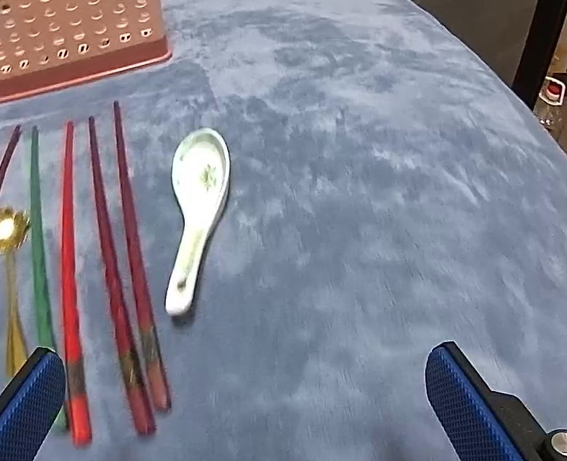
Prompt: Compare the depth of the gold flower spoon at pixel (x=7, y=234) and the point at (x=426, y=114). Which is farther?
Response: the point at (x=426, y=114)

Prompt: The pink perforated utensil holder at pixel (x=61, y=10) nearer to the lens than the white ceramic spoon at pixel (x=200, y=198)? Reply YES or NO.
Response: NO

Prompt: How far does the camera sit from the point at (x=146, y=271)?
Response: 8.7in

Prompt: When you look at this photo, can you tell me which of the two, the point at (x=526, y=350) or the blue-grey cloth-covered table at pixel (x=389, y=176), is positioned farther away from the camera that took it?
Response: the blue-grey cloth-covered table at pixel (x=389, y=176)

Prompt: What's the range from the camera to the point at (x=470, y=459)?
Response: 3.3in

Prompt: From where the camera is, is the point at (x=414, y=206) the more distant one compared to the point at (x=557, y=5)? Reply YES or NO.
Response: NO

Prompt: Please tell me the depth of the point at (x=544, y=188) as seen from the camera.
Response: 10.4in

